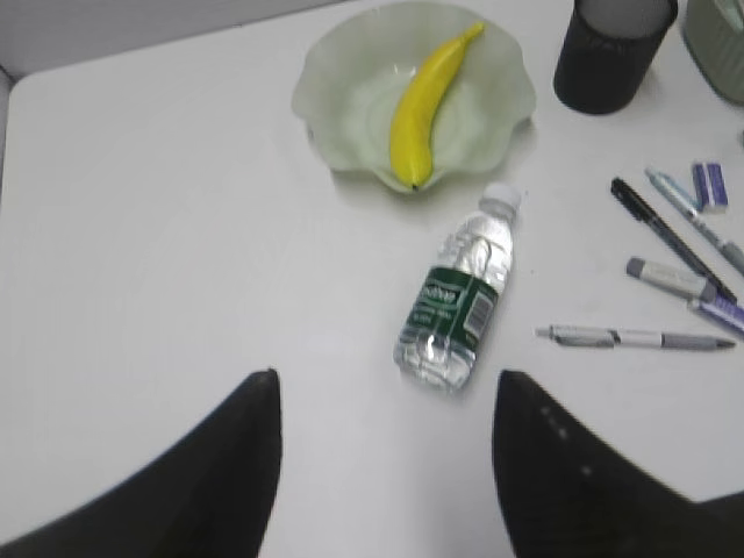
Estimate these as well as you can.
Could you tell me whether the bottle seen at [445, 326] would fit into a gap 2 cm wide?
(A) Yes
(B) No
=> (B) No
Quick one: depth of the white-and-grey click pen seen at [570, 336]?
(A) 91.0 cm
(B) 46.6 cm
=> (B) 46.6 cm
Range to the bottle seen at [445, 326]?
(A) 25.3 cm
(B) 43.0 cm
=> (B) 43.0 cm
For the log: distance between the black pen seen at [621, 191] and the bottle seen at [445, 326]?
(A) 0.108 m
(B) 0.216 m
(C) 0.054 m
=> (B) 0.216 m
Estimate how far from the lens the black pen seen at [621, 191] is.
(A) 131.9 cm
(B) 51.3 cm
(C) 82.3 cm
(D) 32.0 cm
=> (B) 51.3 cm
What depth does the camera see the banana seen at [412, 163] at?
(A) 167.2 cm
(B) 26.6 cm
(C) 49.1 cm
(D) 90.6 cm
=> (C) 49.1 cm
